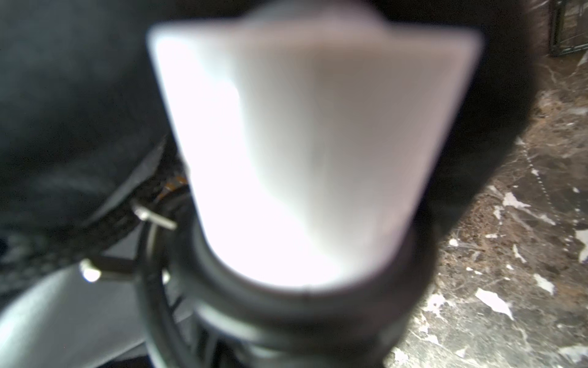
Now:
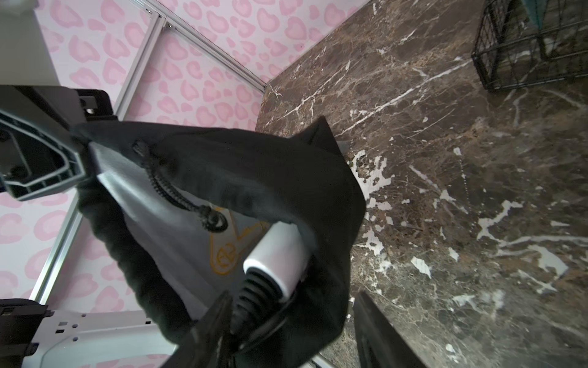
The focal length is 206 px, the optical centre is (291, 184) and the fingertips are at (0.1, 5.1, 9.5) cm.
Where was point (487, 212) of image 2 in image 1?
[587, 222]
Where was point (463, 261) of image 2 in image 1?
[564, 294]
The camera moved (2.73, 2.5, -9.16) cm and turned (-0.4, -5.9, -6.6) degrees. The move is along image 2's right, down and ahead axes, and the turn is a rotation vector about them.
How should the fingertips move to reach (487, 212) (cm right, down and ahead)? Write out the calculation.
Match in image 1: (587, 222)
Lens distortion: small
Without the rotation = (587, 222) rotated by (0.4, 5.9, 6.6) degrees = (655, 268)
Shift in x = 655 - 487 = 168 px
Pixels from centre = 655 - 291 = 364 px
Depth = (focal length × move right - pixels from centre × move ahead) / shift = (206 × 2.73 - 364 × (-9.16)) / 168 = (562.38 - (-3334.24)) / 168 = 3896.62 / 168 = 23.2 cm
Right of the camera ≈ 22.1 cm
Down from the camera ≈ 3.0 cm
From the fingertips = (right, down, depth) - fingertips = (22.1, 3.0, 23.2) - (0.1, 5.1, 9.5) = (22.0, -2.1, 13.7) cm
Is that point where the fingertips would close? no
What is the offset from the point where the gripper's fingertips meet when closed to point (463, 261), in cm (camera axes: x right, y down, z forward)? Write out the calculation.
Match in image 1: (564, 294)
Lens distortion: small
Without the rotation = (564, 294) rotated by (0.4, 5.9, 6.6) degrees = (612, 346)
Shift in x = 612 - 463 = 149 px
Pixels from centre = 612 - 291 = 321 px
Depth = (focal length × move right - pixels from centre × move ahead) / shift = (206 × 2.73 - 321 × (-9.16)) / 149 = (562.38 - (-2940.36)) / 149 = 3502.74 / 149 = 23.5 cm
Right of the camera ≈ 19.6 cm
Down from the camera ≈ 8.2 cm
From the fingertips = (right, down, depth) - fingertips = (19.6, 8.2, 23.5) - (0.1, 5.1, 9.5) = (19.5, 3.1, 14.0) cm
Is that point where the fingertips would close? no
